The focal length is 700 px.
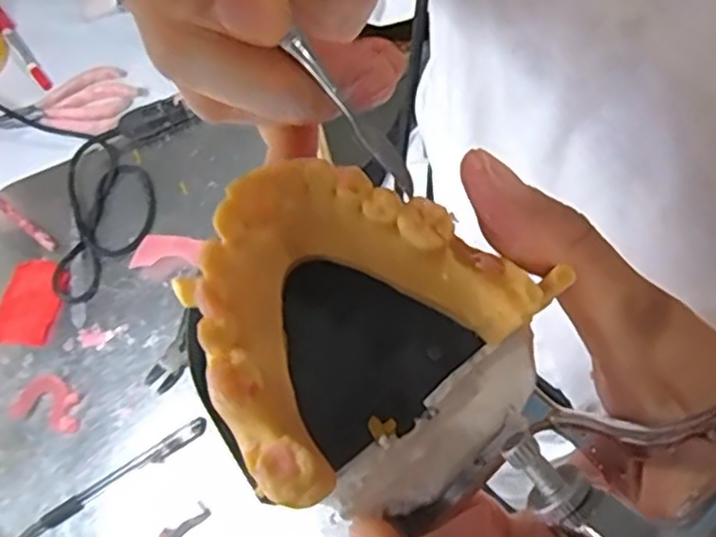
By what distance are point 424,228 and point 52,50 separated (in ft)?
2.35

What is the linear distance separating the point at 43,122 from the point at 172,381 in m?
0.30

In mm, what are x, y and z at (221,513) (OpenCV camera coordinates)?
(-105, 191, 559)

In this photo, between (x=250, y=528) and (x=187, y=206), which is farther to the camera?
(x=187, y=206)

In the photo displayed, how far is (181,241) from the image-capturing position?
2.150 ft

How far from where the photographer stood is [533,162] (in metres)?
0.28

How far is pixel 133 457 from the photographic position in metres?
0.58

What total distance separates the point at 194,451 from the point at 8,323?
0.20m

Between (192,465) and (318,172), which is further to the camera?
(192,465)

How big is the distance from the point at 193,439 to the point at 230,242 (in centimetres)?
46.5

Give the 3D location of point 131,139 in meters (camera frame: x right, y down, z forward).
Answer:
(-0.220, -0.127, 0.698)

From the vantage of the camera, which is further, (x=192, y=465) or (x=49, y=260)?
(x=49, y=260)

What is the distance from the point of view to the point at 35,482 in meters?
0.58

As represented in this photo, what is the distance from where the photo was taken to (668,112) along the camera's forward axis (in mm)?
213

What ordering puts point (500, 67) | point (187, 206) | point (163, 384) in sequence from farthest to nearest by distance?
point (187, 206) > point (163, 384) > point (500, 67)

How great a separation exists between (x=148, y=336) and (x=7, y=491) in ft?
0.52

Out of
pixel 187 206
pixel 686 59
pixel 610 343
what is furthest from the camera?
pixel 187 206

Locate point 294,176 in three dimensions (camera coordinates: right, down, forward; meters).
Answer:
(-0.014, -0.020, 0.154)

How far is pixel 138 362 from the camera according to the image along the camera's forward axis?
2.010 feet

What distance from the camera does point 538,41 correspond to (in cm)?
24.4

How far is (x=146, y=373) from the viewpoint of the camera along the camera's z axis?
609 mm

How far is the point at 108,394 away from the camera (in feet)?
1.98

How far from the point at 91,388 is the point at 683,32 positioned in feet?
1.78
